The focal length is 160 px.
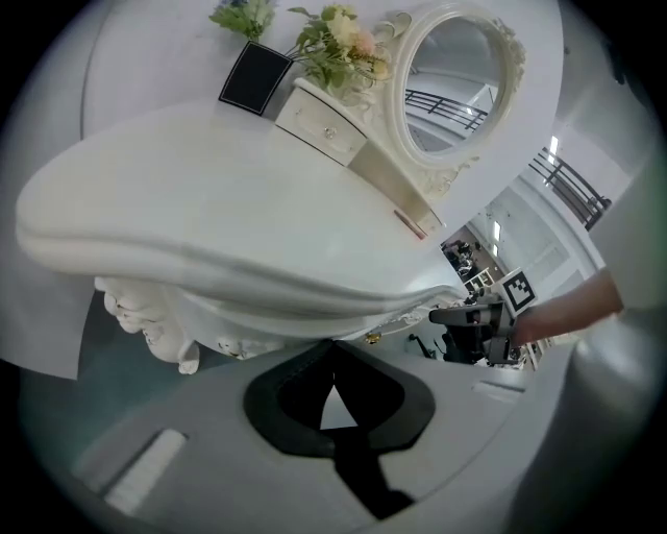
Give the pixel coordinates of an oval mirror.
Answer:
(459,73)

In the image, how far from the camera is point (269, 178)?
11.5cm

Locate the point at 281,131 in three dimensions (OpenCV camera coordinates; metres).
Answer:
(-0.089, -0.226, 0.213)

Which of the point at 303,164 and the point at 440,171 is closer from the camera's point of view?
the point at 303,164

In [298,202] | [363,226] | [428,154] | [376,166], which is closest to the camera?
[298,202]

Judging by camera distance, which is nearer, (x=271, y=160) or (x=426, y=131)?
(x=271, y=160)

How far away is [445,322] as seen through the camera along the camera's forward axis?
24.1 centimetres

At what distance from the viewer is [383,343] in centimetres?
126.4

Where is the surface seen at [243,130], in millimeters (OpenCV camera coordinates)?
(-107, -157, 136)

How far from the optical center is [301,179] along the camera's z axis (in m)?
0.140

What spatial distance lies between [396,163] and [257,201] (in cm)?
38.0

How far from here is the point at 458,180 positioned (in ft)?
1.884

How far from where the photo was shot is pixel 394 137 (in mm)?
373

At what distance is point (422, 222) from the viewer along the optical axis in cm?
57.3

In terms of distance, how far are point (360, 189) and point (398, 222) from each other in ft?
0.350

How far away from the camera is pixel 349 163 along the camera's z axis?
33.4cm

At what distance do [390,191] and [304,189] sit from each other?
1.427 feet

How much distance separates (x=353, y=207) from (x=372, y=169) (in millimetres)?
275
